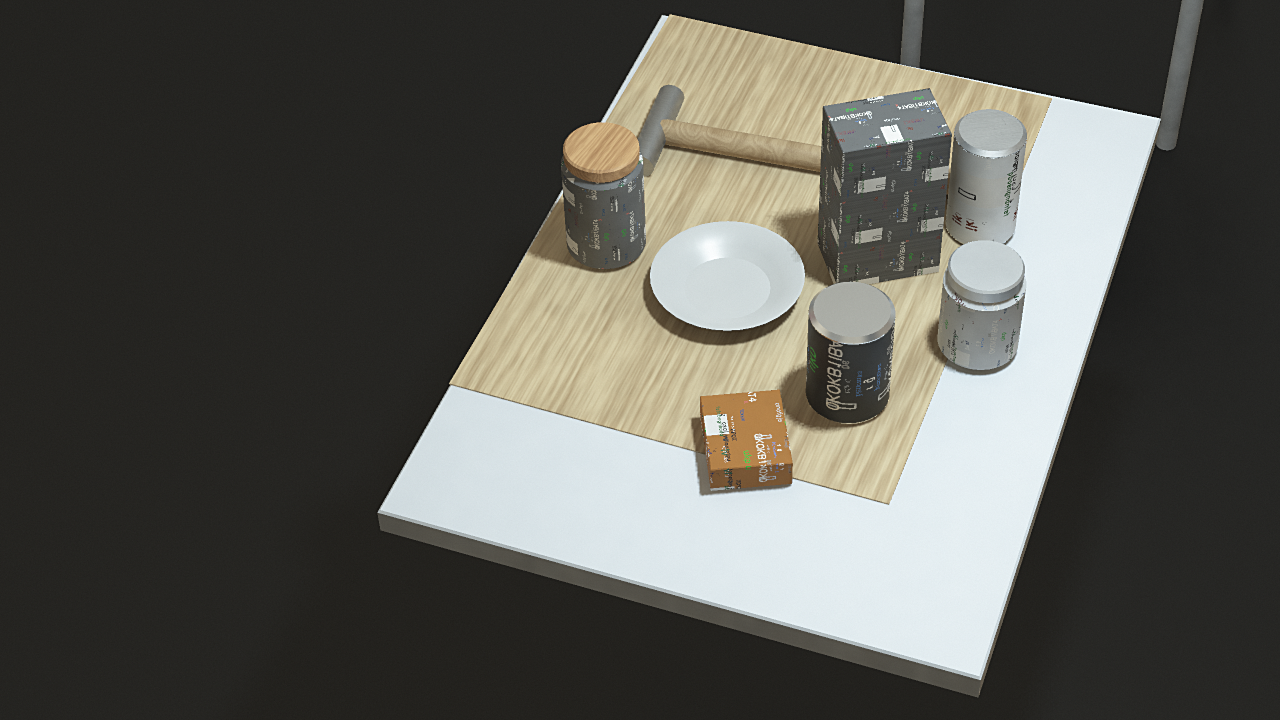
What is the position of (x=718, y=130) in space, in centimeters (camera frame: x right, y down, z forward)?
(7.7, -22.5, 221.0)

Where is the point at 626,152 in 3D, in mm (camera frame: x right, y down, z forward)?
(-12, -188, 2042)

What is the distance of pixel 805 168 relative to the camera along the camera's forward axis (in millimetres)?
2195

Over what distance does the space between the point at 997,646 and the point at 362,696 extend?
729mm

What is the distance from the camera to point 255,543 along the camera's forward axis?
272.5cm

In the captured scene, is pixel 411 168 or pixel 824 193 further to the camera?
pixel 411 168

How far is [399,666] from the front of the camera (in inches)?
102.16

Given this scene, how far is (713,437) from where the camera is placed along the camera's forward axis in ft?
6.35

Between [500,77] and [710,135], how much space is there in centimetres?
115.2

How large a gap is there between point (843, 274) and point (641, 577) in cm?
38.0

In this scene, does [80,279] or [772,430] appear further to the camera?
[80,279]

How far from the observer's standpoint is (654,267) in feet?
6.85

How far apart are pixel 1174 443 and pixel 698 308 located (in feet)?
3.12

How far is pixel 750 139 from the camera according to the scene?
220.0 centimetres

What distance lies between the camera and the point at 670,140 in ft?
7.28

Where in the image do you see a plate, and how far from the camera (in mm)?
(727, 275), 2103 mm

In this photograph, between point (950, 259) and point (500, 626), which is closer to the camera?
point (950, 259)

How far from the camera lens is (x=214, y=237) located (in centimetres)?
309.4
